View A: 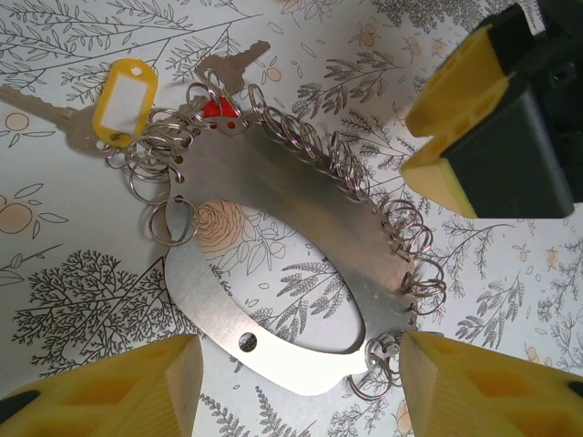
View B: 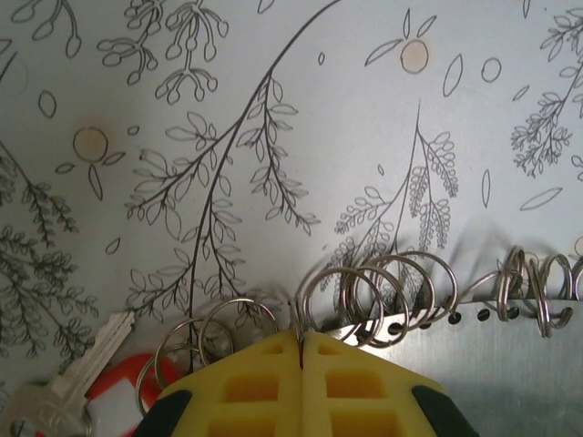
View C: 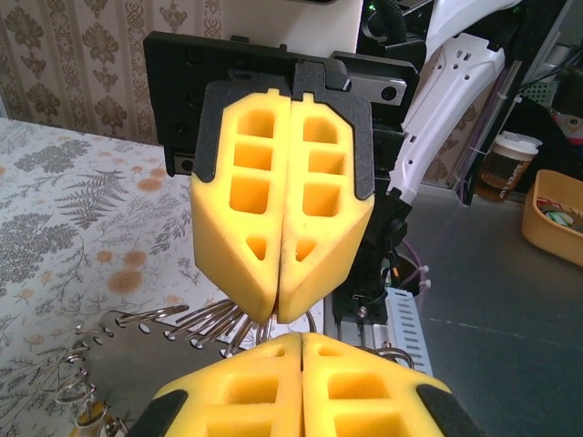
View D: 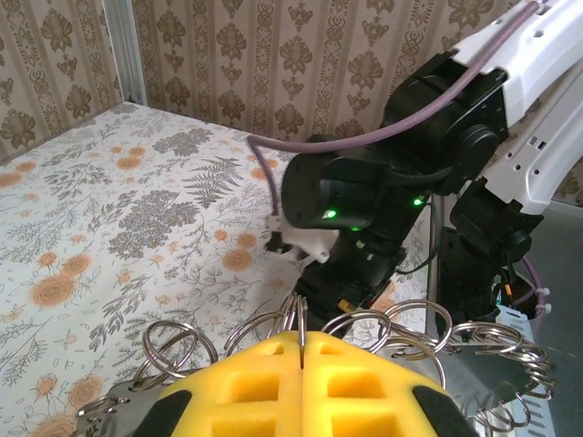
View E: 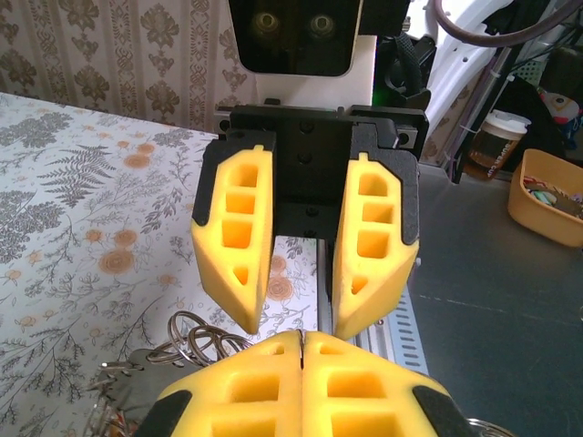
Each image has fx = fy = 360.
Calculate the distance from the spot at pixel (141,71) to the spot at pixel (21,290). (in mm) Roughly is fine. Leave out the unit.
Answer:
477
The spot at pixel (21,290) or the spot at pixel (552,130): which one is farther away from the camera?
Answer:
spot at pixel (552,130)
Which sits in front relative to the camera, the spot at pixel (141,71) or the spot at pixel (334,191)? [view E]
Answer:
spot at pixel (334,191)
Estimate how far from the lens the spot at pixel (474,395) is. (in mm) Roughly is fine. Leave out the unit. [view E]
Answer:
402
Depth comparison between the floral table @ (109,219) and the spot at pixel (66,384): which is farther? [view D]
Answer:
floral table @ (109,219)
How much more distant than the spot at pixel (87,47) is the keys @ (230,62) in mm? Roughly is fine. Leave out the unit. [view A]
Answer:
33
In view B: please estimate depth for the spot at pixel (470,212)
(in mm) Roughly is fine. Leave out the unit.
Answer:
106
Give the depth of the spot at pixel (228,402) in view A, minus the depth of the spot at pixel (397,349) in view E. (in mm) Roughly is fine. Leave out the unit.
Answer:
-262
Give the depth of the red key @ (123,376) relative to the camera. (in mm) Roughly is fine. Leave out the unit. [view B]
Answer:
106
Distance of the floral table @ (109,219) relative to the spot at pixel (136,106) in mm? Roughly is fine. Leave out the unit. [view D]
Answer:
396
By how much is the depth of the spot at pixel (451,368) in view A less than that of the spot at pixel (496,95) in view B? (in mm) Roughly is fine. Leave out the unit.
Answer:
30
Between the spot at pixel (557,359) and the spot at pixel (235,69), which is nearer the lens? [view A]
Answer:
spot at pixel (235,69)
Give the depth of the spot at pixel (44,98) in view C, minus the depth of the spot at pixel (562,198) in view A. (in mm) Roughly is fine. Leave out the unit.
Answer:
604
